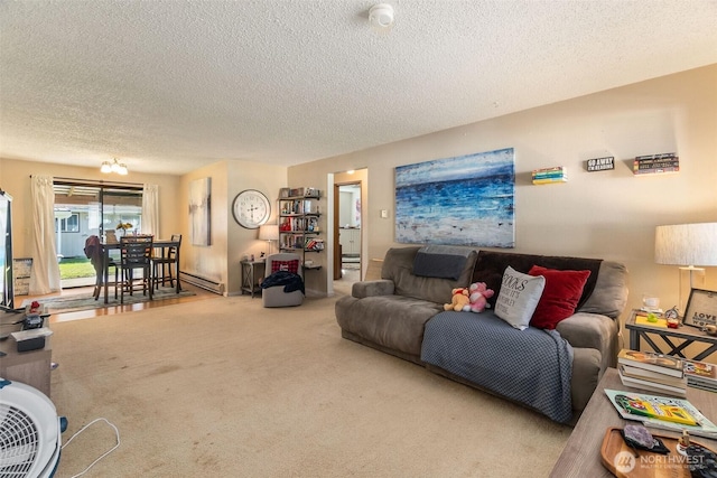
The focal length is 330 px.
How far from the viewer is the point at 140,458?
5.36 feet

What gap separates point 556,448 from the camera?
1736 mm

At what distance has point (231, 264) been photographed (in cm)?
556

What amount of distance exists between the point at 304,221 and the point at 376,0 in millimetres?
4131

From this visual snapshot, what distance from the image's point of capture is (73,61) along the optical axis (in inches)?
86.4

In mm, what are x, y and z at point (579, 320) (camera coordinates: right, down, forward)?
(1440, 532, 2123)

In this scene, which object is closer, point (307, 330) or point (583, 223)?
point (583, 223)

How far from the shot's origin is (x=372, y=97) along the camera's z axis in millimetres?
2828

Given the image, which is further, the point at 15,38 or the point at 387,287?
the point at 387,287

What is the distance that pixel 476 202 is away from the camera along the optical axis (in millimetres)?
3418

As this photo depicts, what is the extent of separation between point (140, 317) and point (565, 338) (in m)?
4.65

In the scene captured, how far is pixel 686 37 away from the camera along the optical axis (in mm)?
1922

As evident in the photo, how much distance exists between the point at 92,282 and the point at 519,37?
26.5 feet

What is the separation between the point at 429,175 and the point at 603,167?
5.44 ft

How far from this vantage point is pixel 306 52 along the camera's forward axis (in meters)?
2.07

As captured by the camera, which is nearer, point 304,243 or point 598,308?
point 598,308

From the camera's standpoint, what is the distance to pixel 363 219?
6.62 metres

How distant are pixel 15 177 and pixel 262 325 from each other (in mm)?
5248

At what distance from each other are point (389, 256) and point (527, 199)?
5.11 feet

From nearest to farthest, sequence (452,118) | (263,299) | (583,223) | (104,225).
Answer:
(583,223) < (452,118) < (263,299) < (104,225)

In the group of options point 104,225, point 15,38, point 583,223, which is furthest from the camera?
point 104,225

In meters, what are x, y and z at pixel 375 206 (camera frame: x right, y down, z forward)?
(0.24, -0.44, 4.46)

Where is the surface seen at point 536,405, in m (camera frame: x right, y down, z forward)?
(1.06, 1.00, 1.95)
